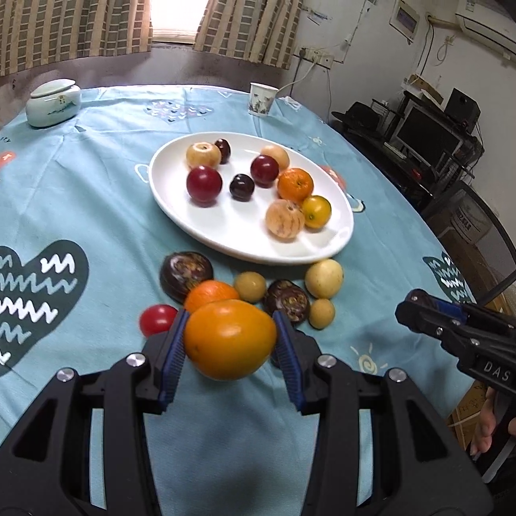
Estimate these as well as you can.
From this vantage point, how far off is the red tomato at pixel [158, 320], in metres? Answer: 0.157 metres.
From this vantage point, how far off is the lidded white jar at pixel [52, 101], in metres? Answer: 0.322 metres.
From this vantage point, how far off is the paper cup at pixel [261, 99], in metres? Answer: 0.517 metres.
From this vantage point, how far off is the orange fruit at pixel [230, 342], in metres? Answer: 0.090 metres.
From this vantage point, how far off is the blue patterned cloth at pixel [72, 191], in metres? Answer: 0.249 metres.
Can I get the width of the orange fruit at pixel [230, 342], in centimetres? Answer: 3.8 centimetres.
